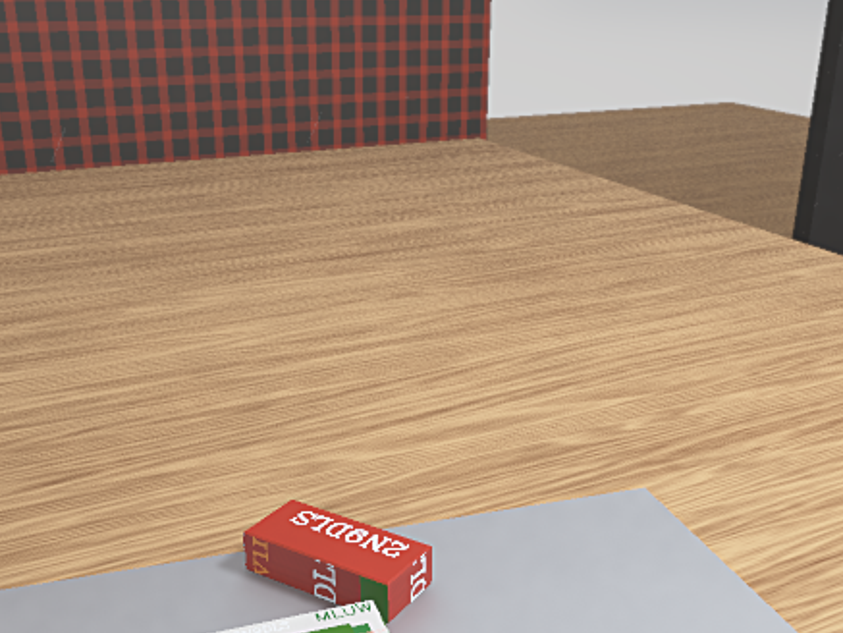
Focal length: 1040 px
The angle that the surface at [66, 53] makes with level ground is 90°.
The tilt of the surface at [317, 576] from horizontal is 90°.
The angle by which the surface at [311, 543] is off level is 1°.
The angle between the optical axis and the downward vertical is 71°.
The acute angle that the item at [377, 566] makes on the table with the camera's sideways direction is 32°.
